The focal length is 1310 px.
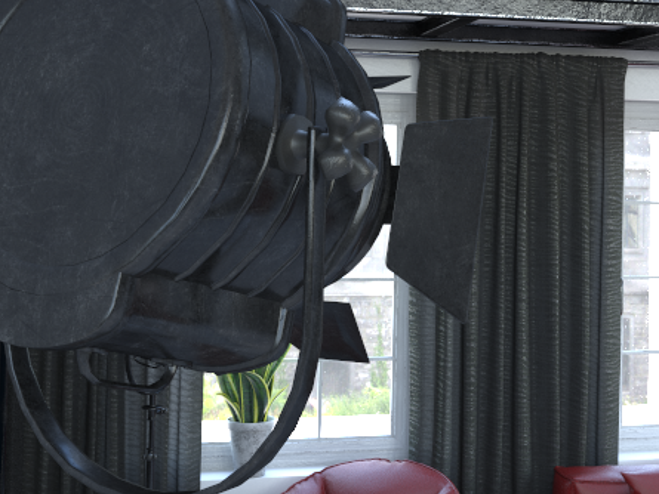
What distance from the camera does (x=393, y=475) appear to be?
5.26 m

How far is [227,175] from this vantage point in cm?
99

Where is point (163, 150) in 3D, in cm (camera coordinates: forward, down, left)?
(101, -7, 12)

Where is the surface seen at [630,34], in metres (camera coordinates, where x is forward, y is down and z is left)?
(5.53, -0.91, -1.29)

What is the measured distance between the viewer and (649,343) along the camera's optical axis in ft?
19.6

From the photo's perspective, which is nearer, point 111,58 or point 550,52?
point 111,58

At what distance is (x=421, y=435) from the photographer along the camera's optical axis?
220 inches

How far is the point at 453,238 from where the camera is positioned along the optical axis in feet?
4.25

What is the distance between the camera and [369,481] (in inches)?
207

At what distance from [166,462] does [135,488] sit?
4.29 meters

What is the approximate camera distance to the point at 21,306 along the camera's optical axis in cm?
105

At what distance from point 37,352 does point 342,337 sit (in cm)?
417

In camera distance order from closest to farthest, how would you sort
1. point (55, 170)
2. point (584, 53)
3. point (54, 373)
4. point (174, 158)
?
point (174, 158) → point (55, 170) → point (54, 373) → point (584, 53)

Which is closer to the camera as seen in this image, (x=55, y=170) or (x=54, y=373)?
(x=55, y=170)

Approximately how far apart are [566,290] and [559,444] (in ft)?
2.15

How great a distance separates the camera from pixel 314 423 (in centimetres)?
576

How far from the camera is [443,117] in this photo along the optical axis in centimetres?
551

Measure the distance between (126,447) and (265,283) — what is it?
174 inches

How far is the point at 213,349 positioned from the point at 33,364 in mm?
4357

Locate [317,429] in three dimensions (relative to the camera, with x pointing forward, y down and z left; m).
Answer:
(5.75, 0.77, 0.04)

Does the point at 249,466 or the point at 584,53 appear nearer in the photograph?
the point at 249,466

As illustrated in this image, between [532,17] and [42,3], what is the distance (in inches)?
147

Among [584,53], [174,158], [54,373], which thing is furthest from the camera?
[584,53]
